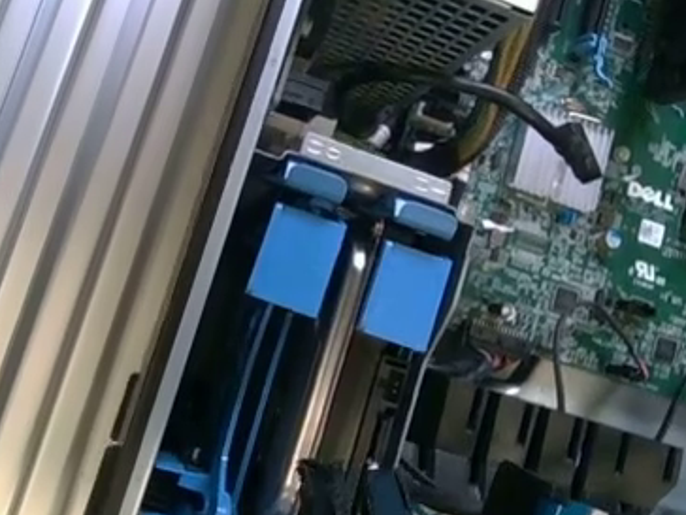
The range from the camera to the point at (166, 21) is 14 inches.
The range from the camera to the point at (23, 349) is 13 inches.
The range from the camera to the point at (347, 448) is 8 inches.
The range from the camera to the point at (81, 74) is 13 inches.
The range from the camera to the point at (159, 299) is 14 inches.
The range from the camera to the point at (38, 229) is 13 inches.
